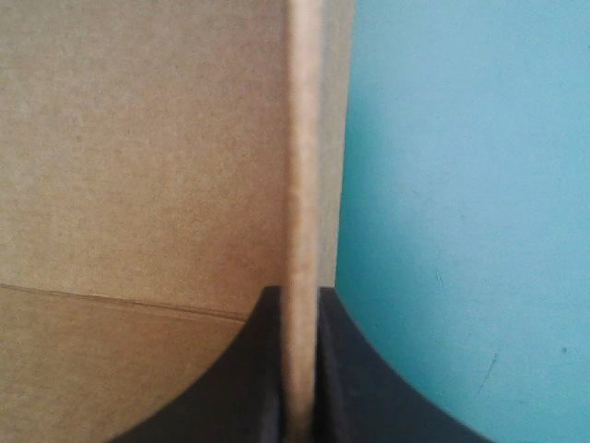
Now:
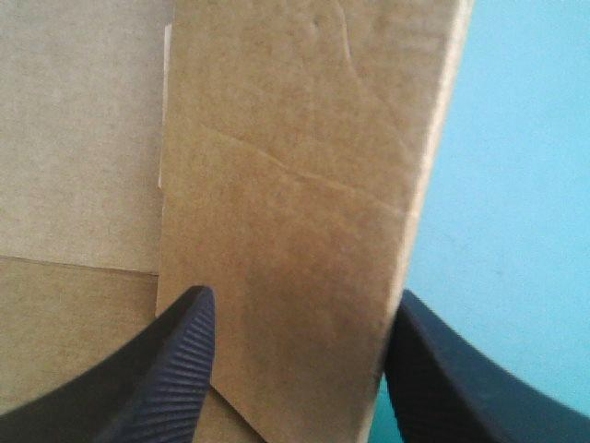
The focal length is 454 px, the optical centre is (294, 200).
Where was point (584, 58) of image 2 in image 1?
[509, 37]
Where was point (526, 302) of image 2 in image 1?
[490, 239]
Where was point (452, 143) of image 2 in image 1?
[408, 118]
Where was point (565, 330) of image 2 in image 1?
[530, 260]
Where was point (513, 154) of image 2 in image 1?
[459, 120]
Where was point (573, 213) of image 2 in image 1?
[520, 160]
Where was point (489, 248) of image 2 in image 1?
[451, 197]
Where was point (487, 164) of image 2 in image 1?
[439, 131]
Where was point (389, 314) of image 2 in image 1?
moved
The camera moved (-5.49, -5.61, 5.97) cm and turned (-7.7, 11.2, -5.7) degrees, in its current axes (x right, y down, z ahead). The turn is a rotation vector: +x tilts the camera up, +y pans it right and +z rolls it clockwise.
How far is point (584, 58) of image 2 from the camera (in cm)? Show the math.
In image 1: (509, 37)
Lens distortion: small
Corrected for the turn = (509, 37) rotated by (7.7, -11.2, 5.7) degrees = (434, -3)
Parallax in x = 434 - 584 = -150 px
Pixels from centre = 434 - 294 = 140 px
Depth = (focal length * move right - pixels from centre * move ahead) / parallax = (454 * (-5.49) - 140 * 5.97) / (-150) = (-2492.46 - 835.8) / (-150) = -3328.26 / (-150) = 22.2 cm
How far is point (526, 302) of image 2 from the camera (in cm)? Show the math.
In image 1: (490, 239)
Lens distortion: small
Corrected for the turn = (490, 239) rotated by (7.7, -11.2, 5.7) degrees = (390, 191)
Parallax in x = 390 - 526 = -136 px
Pixels from centre = 390 - 294 = 96 px
Depth = (focal length * move right - pixels from centre * move ahead) / parallax = (454 * (-5.49) - 96 * 5.97) / (-136) = (-2492.46 - 573.12) / (-136) = -3065.58 / (-136) = 22.5 cm
